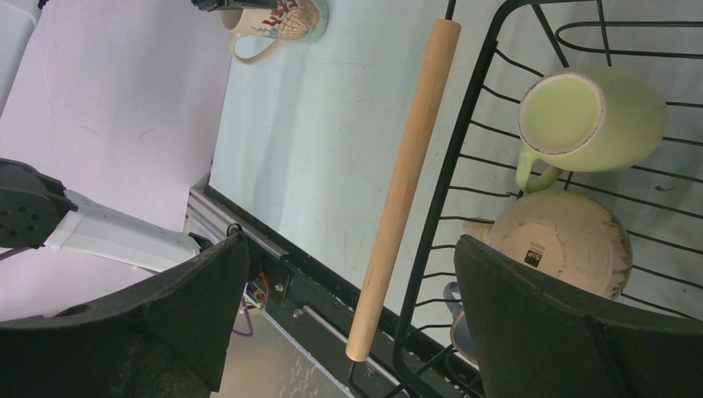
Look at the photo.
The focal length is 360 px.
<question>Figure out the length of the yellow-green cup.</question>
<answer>11.4 cm</answer>
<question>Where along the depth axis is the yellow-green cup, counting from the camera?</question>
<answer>22.5 cm</answer>
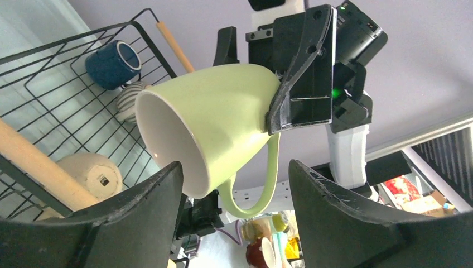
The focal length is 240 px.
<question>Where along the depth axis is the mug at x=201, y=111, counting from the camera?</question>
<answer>13.9 cm</answer>
